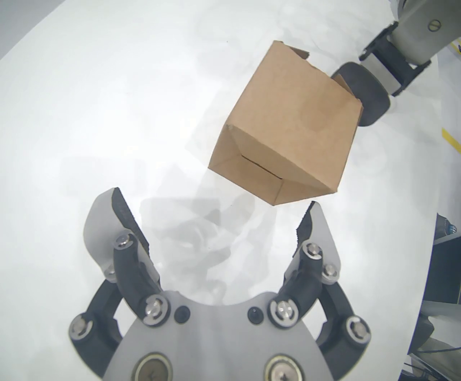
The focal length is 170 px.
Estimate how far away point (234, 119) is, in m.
0.099
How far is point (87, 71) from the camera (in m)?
0.163
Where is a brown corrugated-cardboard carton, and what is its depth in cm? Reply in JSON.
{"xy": [283, 143], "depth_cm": 10.3}
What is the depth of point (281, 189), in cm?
14.3
